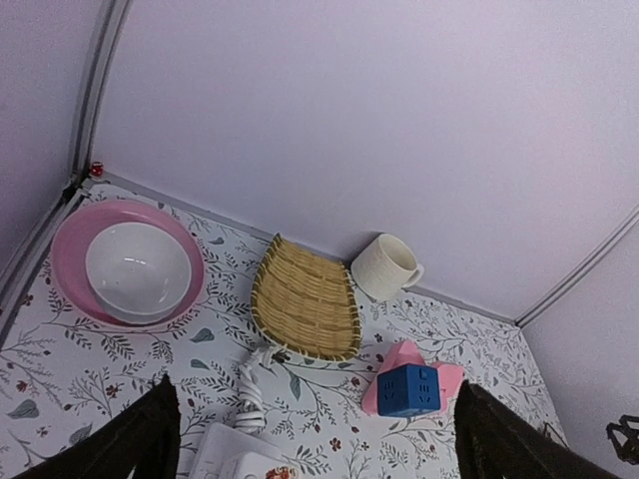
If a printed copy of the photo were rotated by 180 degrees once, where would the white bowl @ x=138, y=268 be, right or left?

Right

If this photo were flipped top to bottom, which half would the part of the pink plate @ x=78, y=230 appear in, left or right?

Left

